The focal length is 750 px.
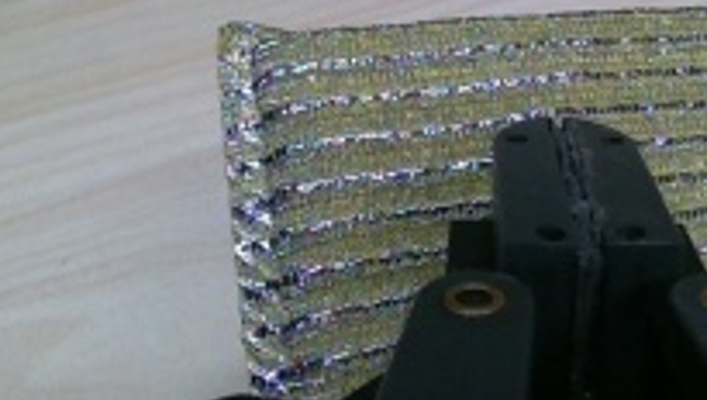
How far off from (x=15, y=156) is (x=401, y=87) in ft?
0.390

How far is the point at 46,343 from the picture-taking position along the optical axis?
0.187 m

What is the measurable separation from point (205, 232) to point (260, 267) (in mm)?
81

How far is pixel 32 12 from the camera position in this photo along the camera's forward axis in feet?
0.738

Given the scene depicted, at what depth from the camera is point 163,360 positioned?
7.17 inches

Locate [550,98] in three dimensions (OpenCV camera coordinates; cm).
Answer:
(3.6, -1.9, 13.4)

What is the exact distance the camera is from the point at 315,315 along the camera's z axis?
0.111 m

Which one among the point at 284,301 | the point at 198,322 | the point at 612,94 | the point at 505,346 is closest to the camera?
the point at 505,346

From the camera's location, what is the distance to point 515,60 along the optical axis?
0.138 meters

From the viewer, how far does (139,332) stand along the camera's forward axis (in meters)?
0.185

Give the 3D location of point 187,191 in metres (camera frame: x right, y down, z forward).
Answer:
(-0.040, -0.003, 0.198)

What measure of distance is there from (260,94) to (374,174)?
25 mm

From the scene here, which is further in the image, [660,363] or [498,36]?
[498,36]

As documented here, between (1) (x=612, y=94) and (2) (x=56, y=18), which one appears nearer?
(1) (x=612, y=94)

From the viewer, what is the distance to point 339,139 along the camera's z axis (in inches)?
4.99

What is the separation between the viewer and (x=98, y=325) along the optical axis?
0.614ft

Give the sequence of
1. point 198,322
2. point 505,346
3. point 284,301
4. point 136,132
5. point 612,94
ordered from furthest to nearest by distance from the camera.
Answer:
point 136,132, point 198,322, point 612,94, point 284,301, point 505,346

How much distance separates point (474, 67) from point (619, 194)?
0.055 metres

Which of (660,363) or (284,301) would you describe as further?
(284,301)

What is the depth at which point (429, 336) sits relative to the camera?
0.070 m

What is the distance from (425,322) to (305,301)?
0.042m

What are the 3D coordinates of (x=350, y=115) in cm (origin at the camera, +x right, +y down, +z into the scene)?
(0.0, -1.5, 12.9)

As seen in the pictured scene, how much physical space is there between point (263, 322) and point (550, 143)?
0.159ft
